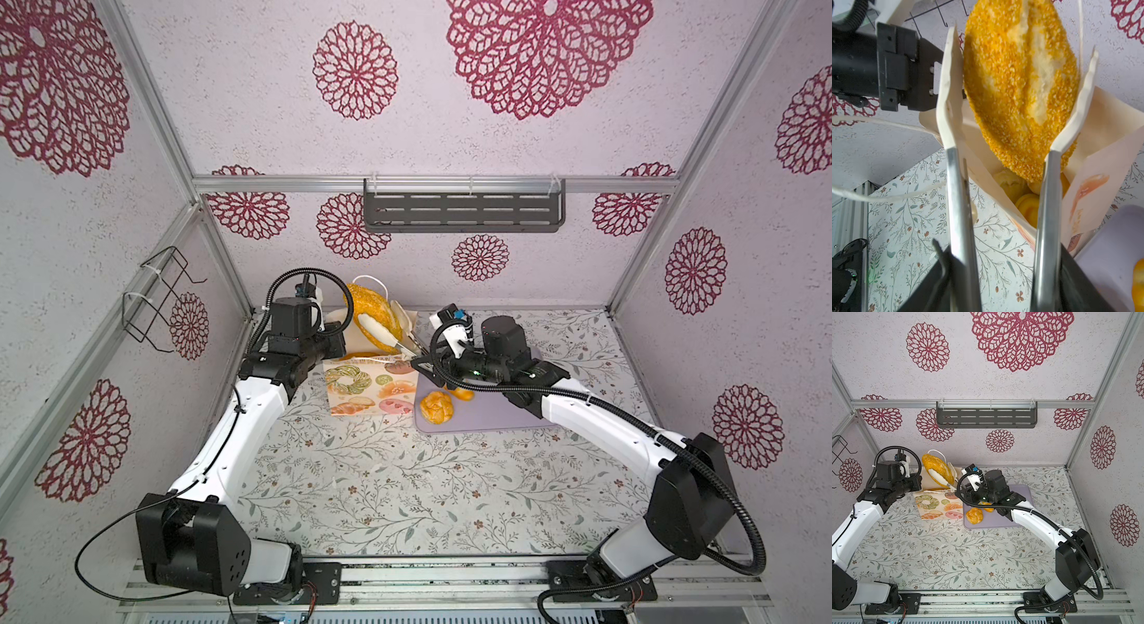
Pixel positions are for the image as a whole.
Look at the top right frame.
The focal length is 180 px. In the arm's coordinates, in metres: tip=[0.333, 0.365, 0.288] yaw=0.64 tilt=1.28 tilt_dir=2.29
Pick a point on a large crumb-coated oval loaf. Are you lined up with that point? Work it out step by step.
Large crumb-coated oval loaf: pixel (1018, 80)
Spot straight below the gripper: (1050, 311)
Error right in the picture ≈ 0.023 m, ignoring height (the point only appears left of the landing spot because of the viewpoint)
Error up in the picture ≈ 0.080 m
Picture right, in the arm's axes = (cos(yaw), sin(yaw)) = (cos(0.64), sin(0.64)) = (0.802, 0.597)
Picture up, in the arm's axes = (-sin(yaw), cos(yaw)) = (-0.597, 0.802)
Move = error right × picture right + error up × picture up = 0.023 × (0.802, 0.597) + 0.080 × (-0.597, 0.802) = (-0.029, 0.078) m
Target = tip + move = (0.333, 0.365) + (-0.029, 0.078) = (0.304, 0.443) m
Length of the move = √((-0.029)² + 0.078²) = 0.083 m
Lined up (within 0.02 m)? 0.083 ≥ 0.02, so no
